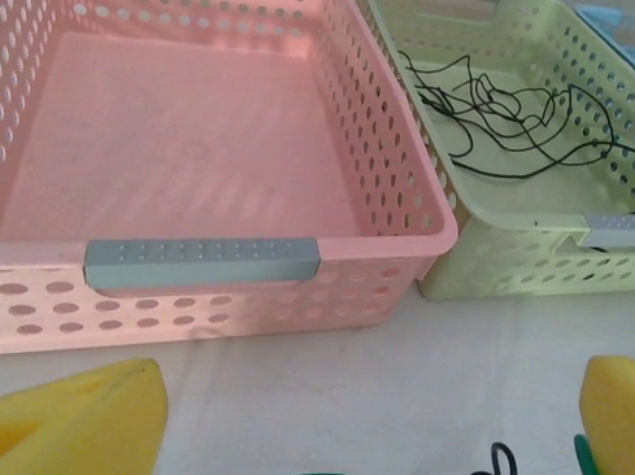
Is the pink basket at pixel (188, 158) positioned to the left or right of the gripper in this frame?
Confirmed: left.

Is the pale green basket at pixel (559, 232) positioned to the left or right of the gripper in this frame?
Confirmed: right.

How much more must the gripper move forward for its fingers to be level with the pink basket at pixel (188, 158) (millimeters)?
I'd say 229 millimeters.

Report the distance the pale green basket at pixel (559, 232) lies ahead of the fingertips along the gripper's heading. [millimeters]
144 millimeters in the pointing direction.

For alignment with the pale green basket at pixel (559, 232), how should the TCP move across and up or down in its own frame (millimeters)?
Move the gripper 91 millimeters right and 51 millimeters down.

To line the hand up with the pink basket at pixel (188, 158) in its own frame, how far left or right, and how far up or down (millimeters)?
Aligning the claw with the pink basket at pixel (188, 158) in the gripper's frame takes 114 millimeters left and 47 millimeters down.

